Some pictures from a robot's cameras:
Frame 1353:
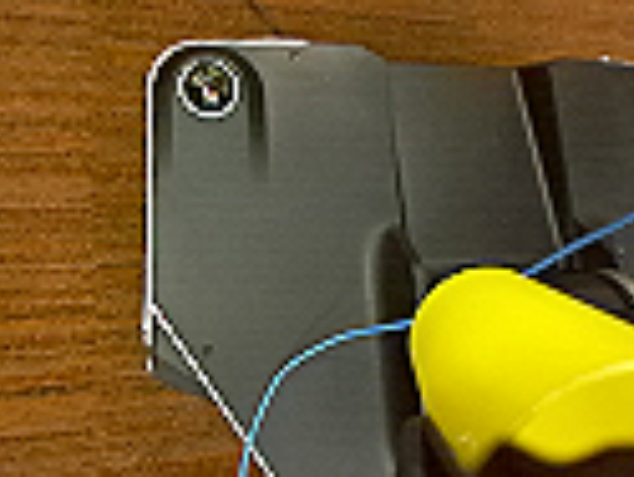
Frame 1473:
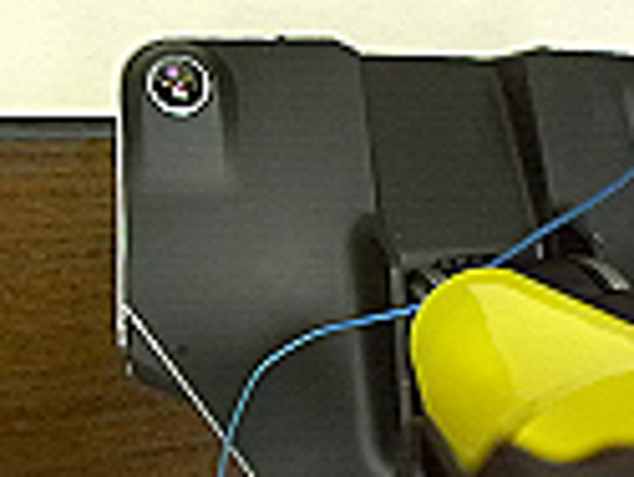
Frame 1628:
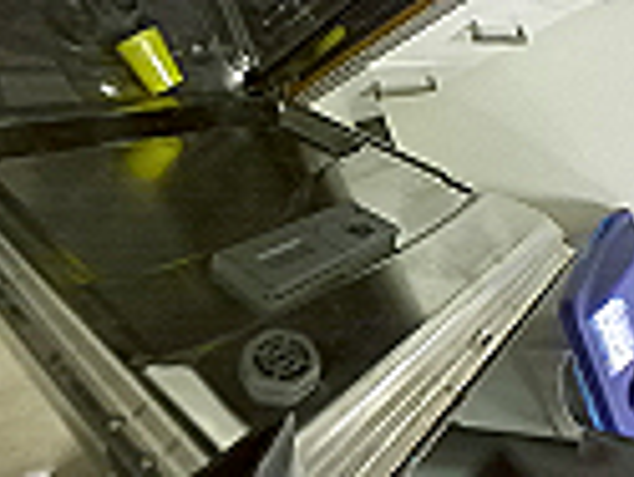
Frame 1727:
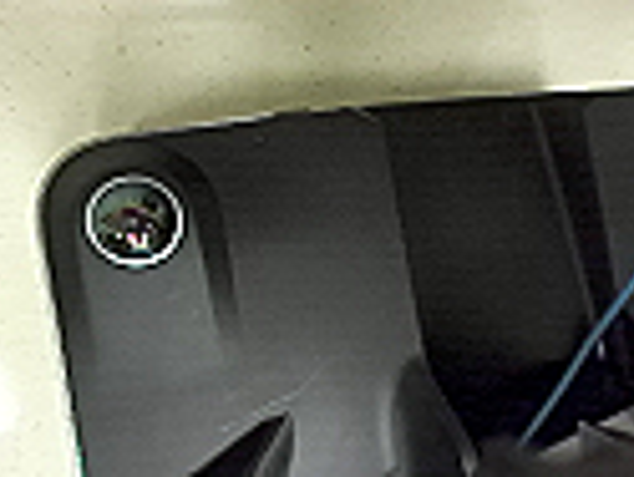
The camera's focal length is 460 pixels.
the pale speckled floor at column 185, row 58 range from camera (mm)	556
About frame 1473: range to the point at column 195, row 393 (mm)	375
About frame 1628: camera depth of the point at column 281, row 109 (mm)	904
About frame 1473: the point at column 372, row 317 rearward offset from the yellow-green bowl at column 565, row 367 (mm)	237
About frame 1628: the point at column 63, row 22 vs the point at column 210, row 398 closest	point at column 210, row 398
